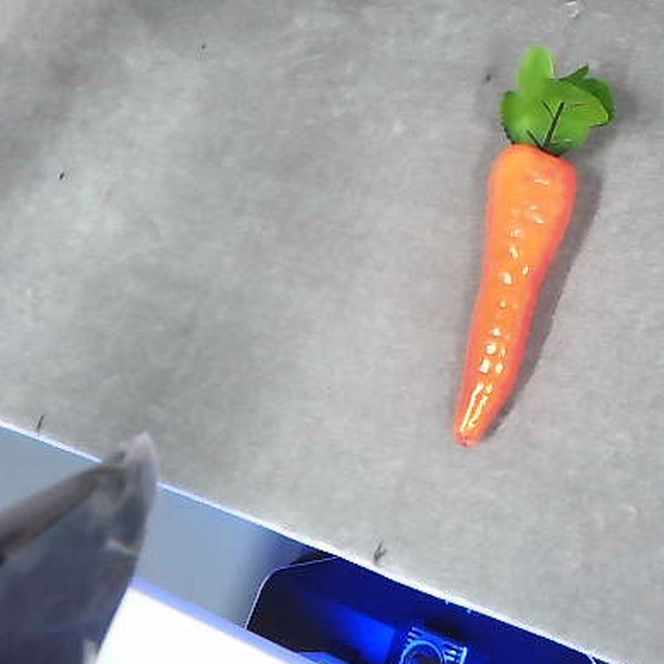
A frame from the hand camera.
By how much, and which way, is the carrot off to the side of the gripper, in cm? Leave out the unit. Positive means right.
5.7
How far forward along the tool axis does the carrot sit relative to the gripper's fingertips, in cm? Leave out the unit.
24.2
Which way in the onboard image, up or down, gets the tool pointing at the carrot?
up
